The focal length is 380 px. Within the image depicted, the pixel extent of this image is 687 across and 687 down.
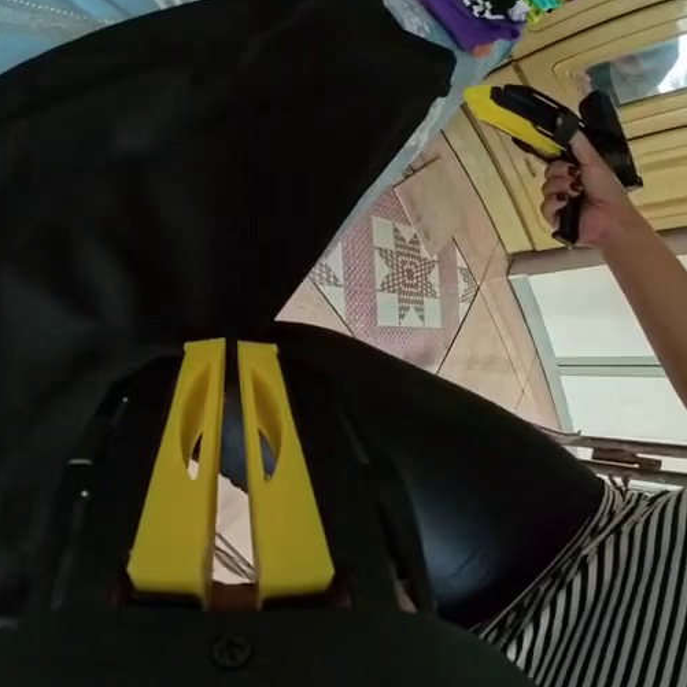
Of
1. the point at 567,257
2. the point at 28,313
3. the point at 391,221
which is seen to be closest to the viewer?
the point at 28,313

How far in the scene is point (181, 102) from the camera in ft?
0.74

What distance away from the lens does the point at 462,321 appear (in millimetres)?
1650

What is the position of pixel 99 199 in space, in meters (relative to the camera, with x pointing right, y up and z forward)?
(-0.141, 0.091, 0.190)

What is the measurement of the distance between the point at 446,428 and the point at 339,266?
913 millimetres

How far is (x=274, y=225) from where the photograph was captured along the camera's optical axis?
0.27 meters

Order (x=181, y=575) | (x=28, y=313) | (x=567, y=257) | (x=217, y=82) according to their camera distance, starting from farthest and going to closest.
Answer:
(x=567, y=257) > (x=217, y=82) > (x=28, y=313) > (x=181, y=575)

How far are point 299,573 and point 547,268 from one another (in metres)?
2.09

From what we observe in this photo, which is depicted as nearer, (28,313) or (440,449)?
(28,313)

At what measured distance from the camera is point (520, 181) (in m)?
1.63

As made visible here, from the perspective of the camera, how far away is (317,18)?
326 millimetres

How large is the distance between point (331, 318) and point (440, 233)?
71.8 centimetres

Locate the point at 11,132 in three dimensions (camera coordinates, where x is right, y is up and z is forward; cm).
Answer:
(-18.7, 13.4, 15.1)

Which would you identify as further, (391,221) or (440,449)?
(391,221)

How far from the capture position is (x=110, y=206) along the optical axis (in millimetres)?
195

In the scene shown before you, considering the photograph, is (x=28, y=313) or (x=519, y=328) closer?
(x=28, y=313)

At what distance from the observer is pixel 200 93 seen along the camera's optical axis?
23.8 centimetres

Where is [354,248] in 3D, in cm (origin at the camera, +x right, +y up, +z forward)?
(4.2, 29.4, 120.8)

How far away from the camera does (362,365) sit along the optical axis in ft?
0.96

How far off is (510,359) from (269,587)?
6.999 feet

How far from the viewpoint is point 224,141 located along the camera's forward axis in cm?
24.7

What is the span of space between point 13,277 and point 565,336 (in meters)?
2.37

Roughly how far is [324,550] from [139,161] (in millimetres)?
245
